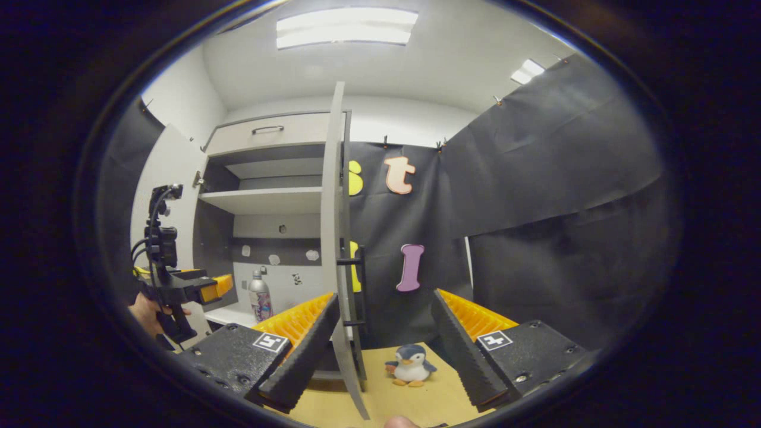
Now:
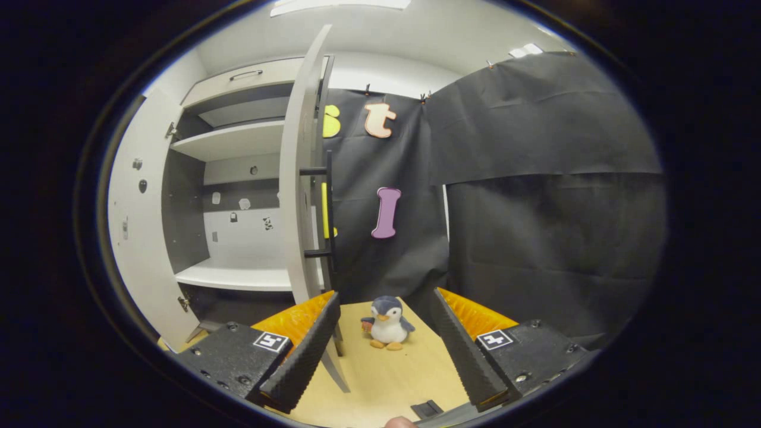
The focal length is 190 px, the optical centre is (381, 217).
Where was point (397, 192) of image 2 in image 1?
[420, 248]
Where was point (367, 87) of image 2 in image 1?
[385, 138]
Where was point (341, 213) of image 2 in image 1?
[367, 270]
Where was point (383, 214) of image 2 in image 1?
[407, 269]
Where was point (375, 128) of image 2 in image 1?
[396, 184]
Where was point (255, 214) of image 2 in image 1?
[285, 270]
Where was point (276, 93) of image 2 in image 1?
[299, 153]
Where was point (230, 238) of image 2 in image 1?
[260, 288]
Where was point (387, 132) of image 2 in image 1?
[408, 187]
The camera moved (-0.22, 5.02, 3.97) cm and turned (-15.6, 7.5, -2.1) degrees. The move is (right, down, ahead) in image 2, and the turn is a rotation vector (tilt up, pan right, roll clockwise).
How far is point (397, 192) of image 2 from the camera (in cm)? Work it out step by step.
Match in image 1: (420, 248)
Lens distortion: small
With the camera's turn undone = (420, 248) rotated by (15.6, -7.5, 2.1) degrees = (394, 197)
Shift in y = 197 − 192 = 5 px, too small to triangulate
Estimated depth ≈ 97.5 cm
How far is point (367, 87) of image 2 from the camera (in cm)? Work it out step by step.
Match in image 1: (385, 138)
Lens distortion: too large to triangulate
Estimated depth ≈ 94.0 cm
